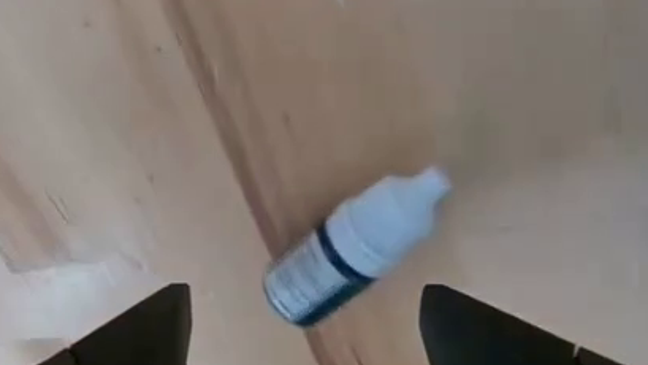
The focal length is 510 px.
Comparing how far the spot at pixel (640,49) and the spot at pixel (94,181) are from the camera, the farther is the spot at pixel (94,181).
The spot at pixel (384,59) lies at roughly 4.4 in from the camera.
The camera is separated from the spot at pixel (282,11) by 4.3 in.
A straight line from the spot at pixel (282,11) to the spot at pixel (384,59) would be 0.9 in long.
